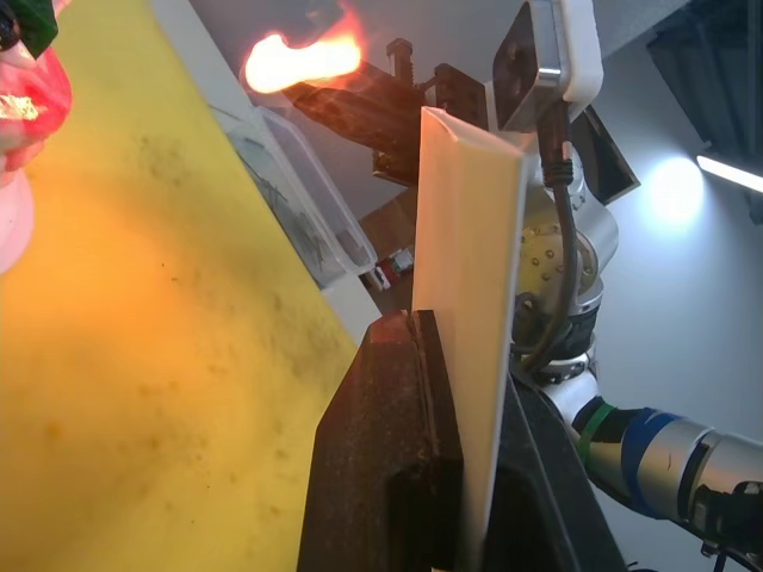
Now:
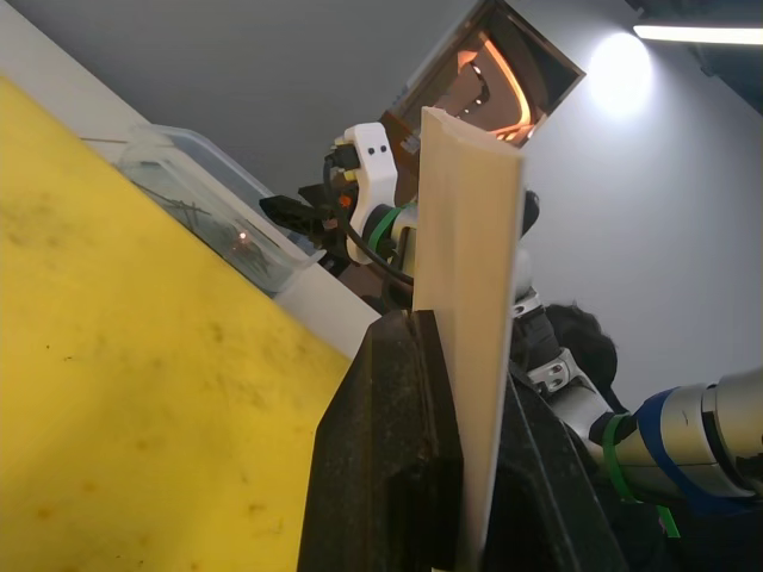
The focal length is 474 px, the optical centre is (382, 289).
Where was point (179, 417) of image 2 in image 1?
[240, 359]
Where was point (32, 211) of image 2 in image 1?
[166, 152]
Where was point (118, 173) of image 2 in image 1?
[228, 142]
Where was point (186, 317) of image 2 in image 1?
[257, 280]
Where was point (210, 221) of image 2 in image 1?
[285, 206]
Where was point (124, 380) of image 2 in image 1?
[208, 313]
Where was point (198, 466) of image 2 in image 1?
[247, 403]
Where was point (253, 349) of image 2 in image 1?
[299, 327]
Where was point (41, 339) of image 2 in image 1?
[159, 256]
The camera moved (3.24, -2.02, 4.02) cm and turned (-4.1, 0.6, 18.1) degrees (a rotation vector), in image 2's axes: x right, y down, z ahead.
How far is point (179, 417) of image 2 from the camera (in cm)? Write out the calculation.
Same point in image 1: (240, 359)
Lens distortion: small
Corrected for the turn = (240, 359) rotated by (4.1, -0.6, -18.1) degrees = (260, 366)
Shift in x = 260 − 179 = 81 px
Pixels from centre = 260 − 382 = -122 px
Depth = (focal length × move right − pixels from centre × move ahead) / shift = (474 × 3.24 − (-122) × 4.02) / 81 = (1535.76 − (-490.44)) / 81 = 2026.2 / 81 = 25.0 cm
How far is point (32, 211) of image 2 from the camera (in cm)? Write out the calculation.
Same point in image 1: (166, 152)
Lens distortion: small
Corrected for the turn = (166, 152) rotated by (4.1, -0.6, -18.1) degrees = (118, 191)
Shift in x = 118 − 32 = 86 px
Pixels from centre = 118 − 382 = -264 px
Depth = (focal length × move right − pixels from centre × move ahead) / shift = (474 × 3.24 − (-264) × 4.02) / 86 = (1535.76 − (-1061.28)) / 86 = 2597.04 / 86 = 30.2 cm
